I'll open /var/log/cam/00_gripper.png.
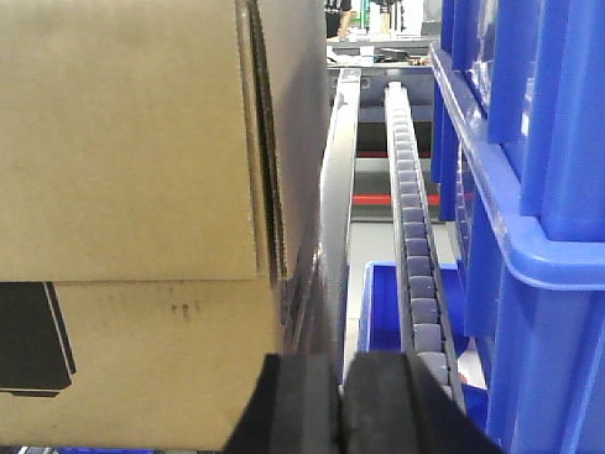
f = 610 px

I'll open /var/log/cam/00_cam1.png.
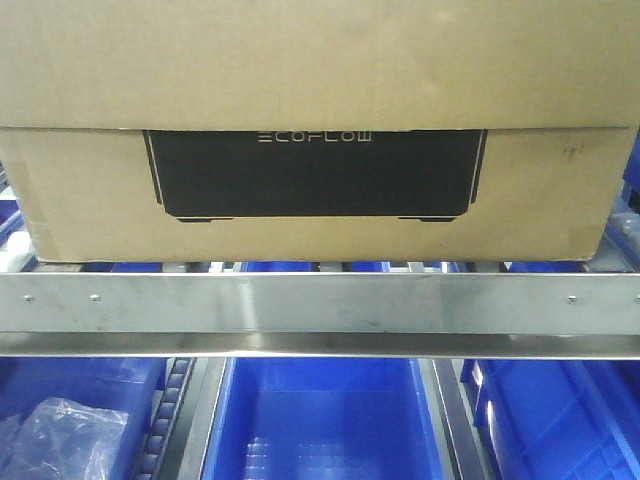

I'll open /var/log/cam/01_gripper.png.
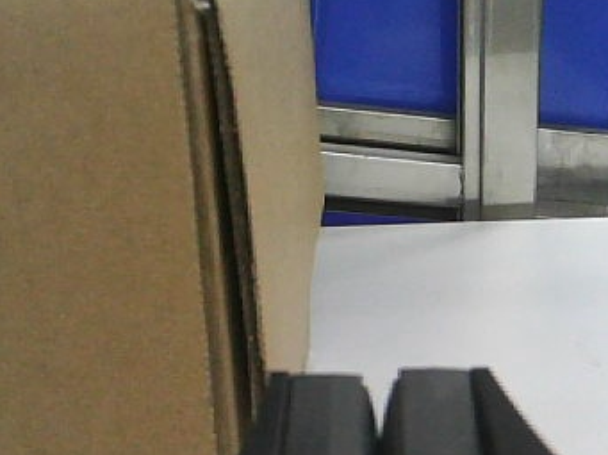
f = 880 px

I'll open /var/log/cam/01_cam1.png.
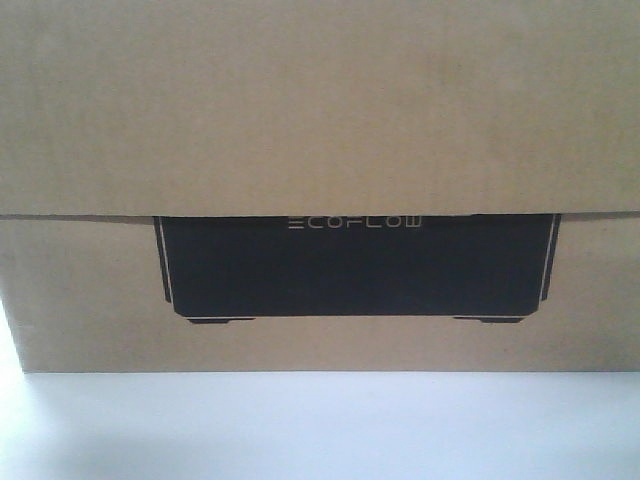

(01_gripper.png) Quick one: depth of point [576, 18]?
The depth at point [576, 18] is 76.4 cm.
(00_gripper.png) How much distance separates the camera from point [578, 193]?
Point [578, 193] sits 26.8 cm from the camera.
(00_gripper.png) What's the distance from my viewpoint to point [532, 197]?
The range from the camera to point [532, 197] is 29.3 cm.
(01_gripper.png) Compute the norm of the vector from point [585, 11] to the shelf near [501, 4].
A string stretched from point [585, 11] to the shelf near [501, 4] would measure 10.8 cm.
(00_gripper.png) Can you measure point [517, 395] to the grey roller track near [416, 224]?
Point [517, 395] and the grey roller track near [416, 224] sit about 27.8 cm from each other.
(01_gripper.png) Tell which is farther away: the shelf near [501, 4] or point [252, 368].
From the camera's viewpoint, the farther of the shelf near [501, 4] and point [252, 368] is the shelf near [501, 4].
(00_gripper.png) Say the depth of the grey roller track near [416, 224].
Judging by eye, the grey roller track near [416, 224] is 58.8 cm from the camera.
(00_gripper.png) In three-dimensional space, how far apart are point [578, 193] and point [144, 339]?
The 3D distance between point [578, 193] and point [144, 339] comes to 21.9 cm.
